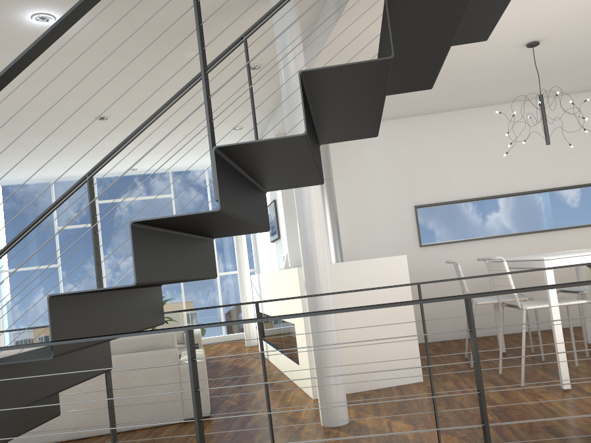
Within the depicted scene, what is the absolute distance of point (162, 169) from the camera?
784 cm

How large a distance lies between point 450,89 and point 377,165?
1100mm

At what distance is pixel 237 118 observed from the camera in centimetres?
583

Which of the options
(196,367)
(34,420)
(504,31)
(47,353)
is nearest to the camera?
(196,367)

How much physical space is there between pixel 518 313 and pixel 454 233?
3.16ft

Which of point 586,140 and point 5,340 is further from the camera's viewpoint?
point 5,340

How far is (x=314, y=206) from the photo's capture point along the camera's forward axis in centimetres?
310

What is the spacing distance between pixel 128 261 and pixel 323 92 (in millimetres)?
6641

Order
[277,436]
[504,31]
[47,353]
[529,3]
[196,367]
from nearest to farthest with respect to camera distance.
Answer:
[196,367], [47,353], [277,436], [529,3], [504,31]

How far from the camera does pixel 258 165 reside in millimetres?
1850

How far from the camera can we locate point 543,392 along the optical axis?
318 centimetres

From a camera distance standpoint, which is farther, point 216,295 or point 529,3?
point 216,295

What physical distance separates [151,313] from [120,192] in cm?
598

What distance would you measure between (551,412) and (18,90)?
4.11m

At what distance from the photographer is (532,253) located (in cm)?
555

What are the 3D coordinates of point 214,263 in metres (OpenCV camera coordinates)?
(-0.34, 0.18, 2.41)

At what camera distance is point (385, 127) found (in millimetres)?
5776

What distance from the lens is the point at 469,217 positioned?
18.8 ft

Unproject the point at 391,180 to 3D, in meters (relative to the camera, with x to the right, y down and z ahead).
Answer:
(0.95, -0.40, 5.73)

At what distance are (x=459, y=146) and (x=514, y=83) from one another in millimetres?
850

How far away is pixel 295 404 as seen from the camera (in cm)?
361

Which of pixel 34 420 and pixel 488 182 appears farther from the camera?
pixel 488 182

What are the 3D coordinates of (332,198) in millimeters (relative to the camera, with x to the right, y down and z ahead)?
(315, -192, 4943)
